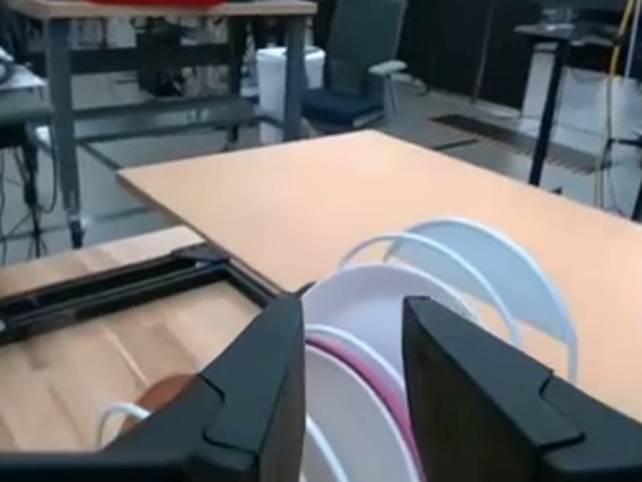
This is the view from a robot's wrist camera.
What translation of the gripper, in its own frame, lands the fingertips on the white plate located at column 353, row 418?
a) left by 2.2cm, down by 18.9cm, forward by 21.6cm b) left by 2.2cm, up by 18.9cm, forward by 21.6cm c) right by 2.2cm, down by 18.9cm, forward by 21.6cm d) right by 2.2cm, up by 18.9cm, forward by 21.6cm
c)
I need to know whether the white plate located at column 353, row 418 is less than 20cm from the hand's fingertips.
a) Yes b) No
b)
